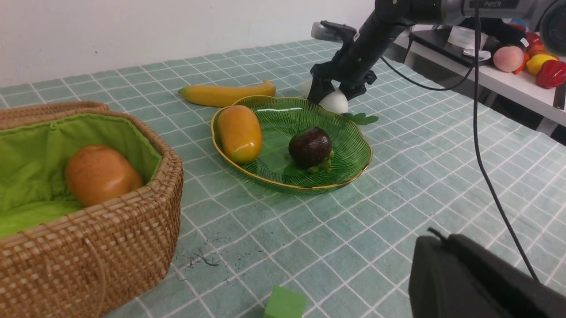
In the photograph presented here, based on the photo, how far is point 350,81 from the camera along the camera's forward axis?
26.17 inches

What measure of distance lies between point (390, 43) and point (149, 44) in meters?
0.483

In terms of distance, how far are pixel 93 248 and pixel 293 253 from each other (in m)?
0.244

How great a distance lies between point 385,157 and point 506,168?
25.2 cm

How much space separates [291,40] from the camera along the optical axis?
3.630 ft

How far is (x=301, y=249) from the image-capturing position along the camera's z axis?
1.657 ft

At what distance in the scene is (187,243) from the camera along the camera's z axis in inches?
18.79

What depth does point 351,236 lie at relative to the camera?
542 millimetres

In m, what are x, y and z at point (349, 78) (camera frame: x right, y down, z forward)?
(0.104, -0.141, 0.662)

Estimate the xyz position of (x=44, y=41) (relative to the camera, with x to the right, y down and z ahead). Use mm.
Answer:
(-404, -205, 670)

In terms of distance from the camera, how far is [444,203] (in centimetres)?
64.6

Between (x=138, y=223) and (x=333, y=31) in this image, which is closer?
(x=138, y=223)

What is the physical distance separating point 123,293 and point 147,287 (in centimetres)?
2.3

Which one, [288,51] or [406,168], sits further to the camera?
[288,51]

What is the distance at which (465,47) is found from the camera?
4.338ft

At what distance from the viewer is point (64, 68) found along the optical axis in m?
0.717

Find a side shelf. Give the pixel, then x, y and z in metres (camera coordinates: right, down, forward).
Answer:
(509,83), at (0.689, -0.248, 1.241)
